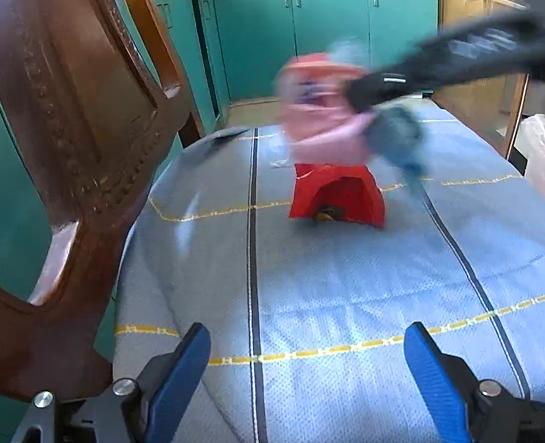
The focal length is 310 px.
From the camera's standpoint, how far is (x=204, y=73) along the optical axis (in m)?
1.28

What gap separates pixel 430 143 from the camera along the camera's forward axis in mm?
340

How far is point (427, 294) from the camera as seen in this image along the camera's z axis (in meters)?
0.19

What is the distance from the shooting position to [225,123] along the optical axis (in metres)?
1.57

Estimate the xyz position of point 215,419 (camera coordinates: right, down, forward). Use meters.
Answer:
(-0.035, 0.108, 0.142)

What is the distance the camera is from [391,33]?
55.71 inches

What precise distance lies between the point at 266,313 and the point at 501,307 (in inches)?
6.68

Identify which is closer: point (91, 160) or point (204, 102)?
point (91, 160)

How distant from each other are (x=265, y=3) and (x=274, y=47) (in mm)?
281

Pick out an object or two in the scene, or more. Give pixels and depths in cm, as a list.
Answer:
- blue tablecloth [368, 286]: 20.4 cm
- red wrapper [338, 199]: 25.0 cm
- carved wooden chair [70, 127]: 15.7 cm

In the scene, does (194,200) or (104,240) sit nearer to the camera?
(104,240)

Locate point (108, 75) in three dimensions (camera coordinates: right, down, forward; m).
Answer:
(-0.141, -0.125, 0.209)

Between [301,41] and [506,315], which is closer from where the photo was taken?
[506,315]

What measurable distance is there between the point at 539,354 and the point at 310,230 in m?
0.21

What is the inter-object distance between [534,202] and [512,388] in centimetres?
21.1

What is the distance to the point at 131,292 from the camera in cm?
18.9

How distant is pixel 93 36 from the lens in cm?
18.9

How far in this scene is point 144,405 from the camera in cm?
6.6
